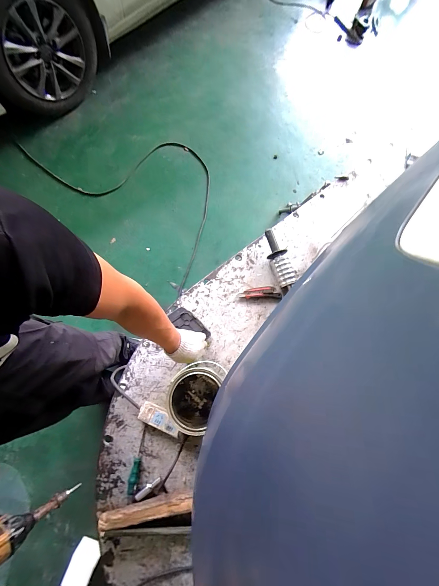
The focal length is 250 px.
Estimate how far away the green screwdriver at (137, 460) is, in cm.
72.0
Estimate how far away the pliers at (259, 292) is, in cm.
87.6
